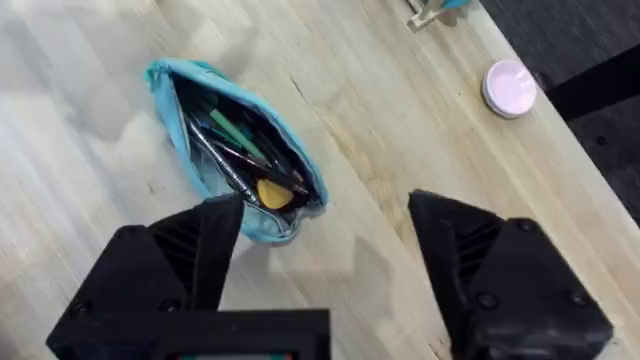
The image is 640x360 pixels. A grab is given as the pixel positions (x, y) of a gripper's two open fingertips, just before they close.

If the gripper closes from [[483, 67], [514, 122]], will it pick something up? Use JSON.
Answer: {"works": true}

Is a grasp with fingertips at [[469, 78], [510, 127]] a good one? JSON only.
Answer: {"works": false, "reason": "slips"}

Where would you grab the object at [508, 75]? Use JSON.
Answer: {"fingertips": [[488, 64], [521, 118]]}

